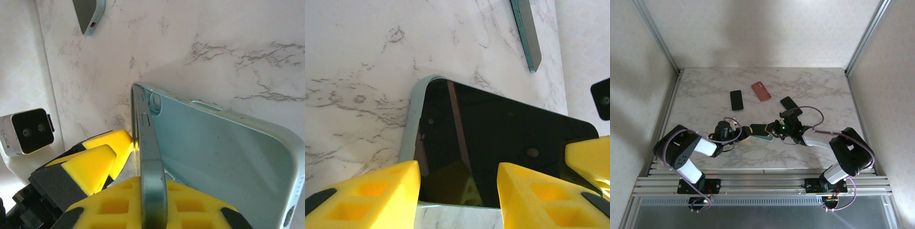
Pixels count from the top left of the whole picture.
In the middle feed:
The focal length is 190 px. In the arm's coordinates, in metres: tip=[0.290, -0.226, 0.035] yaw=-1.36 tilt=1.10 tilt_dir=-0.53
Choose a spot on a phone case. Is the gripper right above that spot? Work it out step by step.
Phone case: at (407, 129)
Going straight down, the gripper lands at: (442, 170)
Error right in the image ≈ -0.015 m
Error up in the image ≈ 0.022 m
Image right, in the arm's axes = (cos(yaw), sin(yaw)) = (cos(-1.36), sin(-1.36)) = (0.209, -0.978)
Image up, in the arm's axes = (-sin(yaw), cos(yaw)) = (0.978, 0.209)
Move = error right × image right + error up × image up = -0.015 × (0.209, -0.978) + 0.022 × (0.978, 0.209) = (0.018, 0.019) m
Goal = tip + move = (0.290, -0.226) + (0.018, 0.019) = (0.308, -0.207) m
Distance to move = √(0.018² + 0.019²) = 0.026 m
Lined up (within 0.02 m)? 0.026 ≥ 0.02, so no
